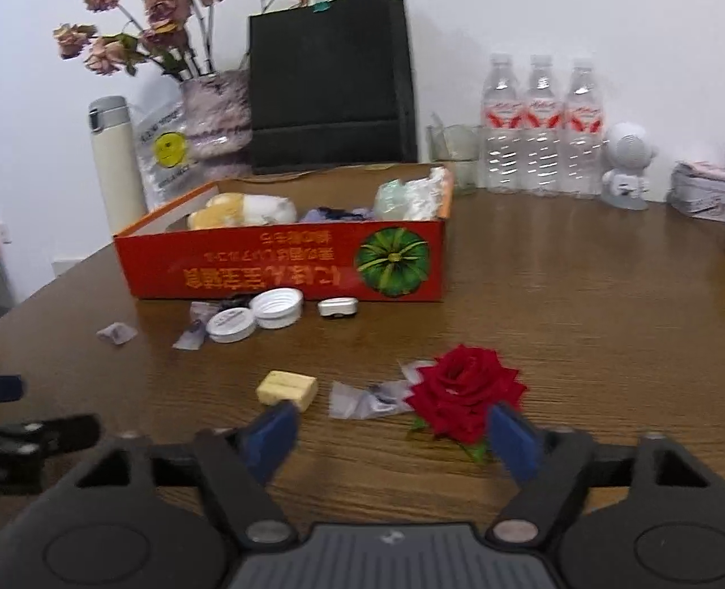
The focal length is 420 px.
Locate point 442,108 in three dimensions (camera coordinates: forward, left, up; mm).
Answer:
(629, -125, 302)

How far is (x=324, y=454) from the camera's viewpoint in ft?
0.68

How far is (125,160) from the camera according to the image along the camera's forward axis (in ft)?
1.60

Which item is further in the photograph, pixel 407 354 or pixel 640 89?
pixel 640 89

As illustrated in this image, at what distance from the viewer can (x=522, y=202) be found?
1.866 feet

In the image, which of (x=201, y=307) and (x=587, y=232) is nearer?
(x=201, y=307)

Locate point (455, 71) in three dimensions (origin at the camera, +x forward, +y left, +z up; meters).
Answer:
(0.591, -0.141, 0.357)

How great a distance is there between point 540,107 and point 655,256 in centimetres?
28.3

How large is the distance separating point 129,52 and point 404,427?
0.71 meters

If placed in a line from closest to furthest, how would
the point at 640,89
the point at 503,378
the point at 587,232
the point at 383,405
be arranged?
the point at 503,378 < the point at 383,405 < the point at 587,232 < the point at 640,89

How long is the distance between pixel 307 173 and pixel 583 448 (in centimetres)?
50.6

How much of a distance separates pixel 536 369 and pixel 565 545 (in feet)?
0.71

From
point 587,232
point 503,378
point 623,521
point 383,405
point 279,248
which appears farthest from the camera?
point 587,232

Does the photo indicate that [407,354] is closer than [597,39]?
Yes

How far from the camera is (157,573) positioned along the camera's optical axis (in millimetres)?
43

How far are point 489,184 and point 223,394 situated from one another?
20.94 inches

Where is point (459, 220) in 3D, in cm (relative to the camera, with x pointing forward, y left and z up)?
(51.3, -12.0, 9.3)

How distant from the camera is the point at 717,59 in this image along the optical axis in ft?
1.36

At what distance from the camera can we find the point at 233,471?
0.240 ft

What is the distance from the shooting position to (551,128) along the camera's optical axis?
53.9cm

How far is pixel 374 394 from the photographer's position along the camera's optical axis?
24.0cm

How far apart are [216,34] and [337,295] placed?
64.7 centimetres

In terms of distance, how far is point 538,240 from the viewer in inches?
17.23
